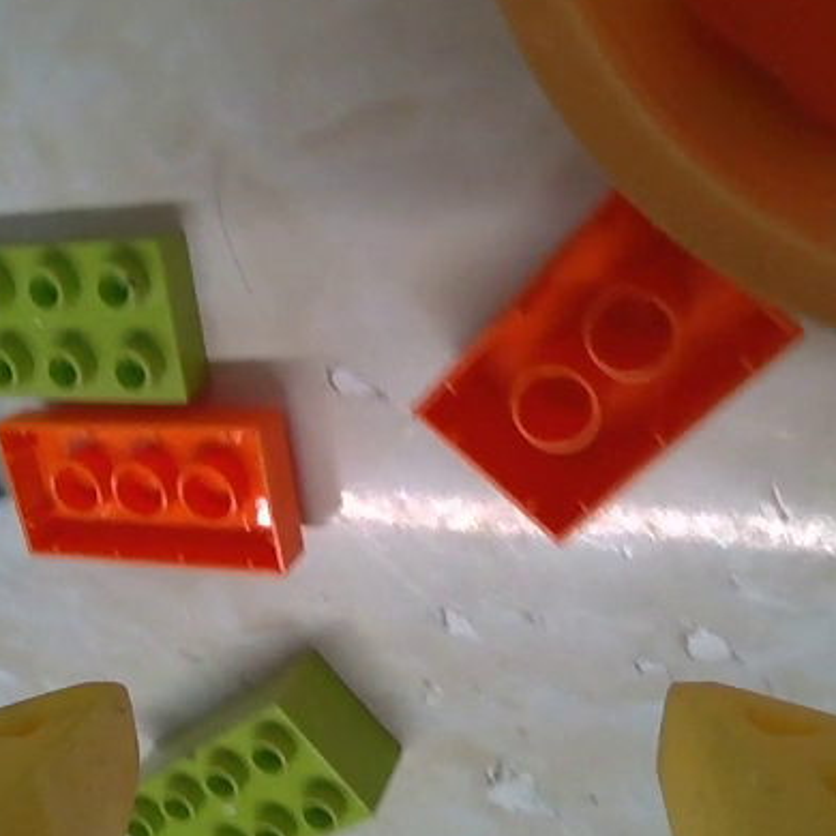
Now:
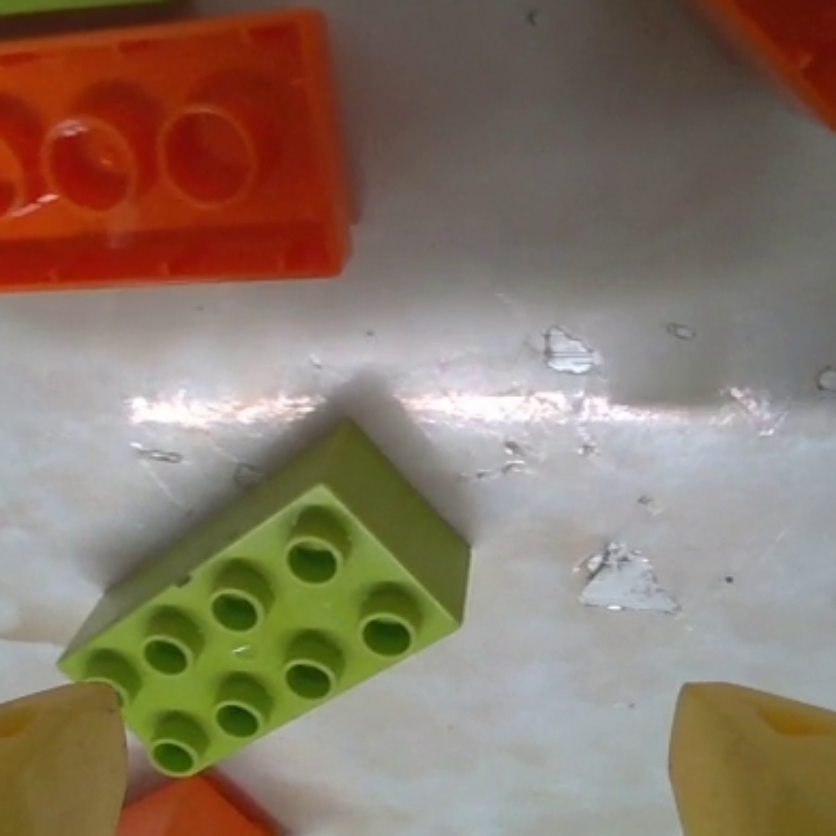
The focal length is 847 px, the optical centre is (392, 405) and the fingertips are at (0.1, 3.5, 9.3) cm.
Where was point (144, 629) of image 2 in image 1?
[166, 784]
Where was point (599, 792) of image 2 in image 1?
out of view
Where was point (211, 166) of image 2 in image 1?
[208, 498]
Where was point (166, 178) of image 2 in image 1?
[182, 502]
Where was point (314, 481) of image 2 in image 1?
[271, 701]
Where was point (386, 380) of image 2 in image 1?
[339, 628]
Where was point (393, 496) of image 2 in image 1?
[343, 709]
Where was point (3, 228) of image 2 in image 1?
[90, 517]
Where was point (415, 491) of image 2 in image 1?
[363, 705]
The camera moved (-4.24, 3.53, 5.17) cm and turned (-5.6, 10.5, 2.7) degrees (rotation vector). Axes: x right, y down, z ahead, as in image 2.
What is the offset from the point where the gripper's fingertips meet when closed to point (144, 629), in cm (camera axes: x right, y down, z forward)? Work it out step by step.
Match in image 1: (166, 784)
Lens distortion: small
Without the rotation = (166, 784) rotated by (5.6, -10.5, -2.7) degrees = (19, 724)
Disparity in x = 19 - 144 = -125 px
Pixels from centre = 19 - 392 = -373 px
Depth = (focal length * move right - pixels from centre * move ahead) / disparity = (847 * (-4.24) - (-373) * 5.17) / (-125) = (-3591.28 - (-1928.41)) / (-125) = -1662.87 / (-125) = 13.3 cm
Right of the camera = (x - centre x) * depth / focal length = (144 - 392) * 13.3 / 847 = -3.9 cm
Down from the camera = (y - centre y) * depth / focal length = (629 - 405) * 13.3 / 847 = 3.5 cm
Offset = (right, down, depth) - fingertips = (-3.9, 3.5, 13.3) - (0.1, 3.5, 9.3) = (-4.0, 0.0, 4.0) cm
Would closing now pinch that exact spot? no
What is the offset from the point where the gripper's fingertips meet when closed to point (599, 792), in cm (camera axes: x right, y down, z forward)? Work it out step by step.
Match in image 1: out of view, so can't triangulate
Depth by eye ≈ 16.2 cm
Right of the camera = (x - centre x) * depth / focal length = (599 - 392) * 16.2 / 847 = 4.0 cm
Down from the camera = (y - centre y) * depth / focal length = (792 - 405) * 16.2 / 847 = 7.4 cm
Offset = (right, down, depth) - fingertips = (4.0, 7.4, 16.2) - (0.1, 3.5, 9.3) = (3.9, 3.9, 6.9) cm
Would closing now pinch that exact spot? no
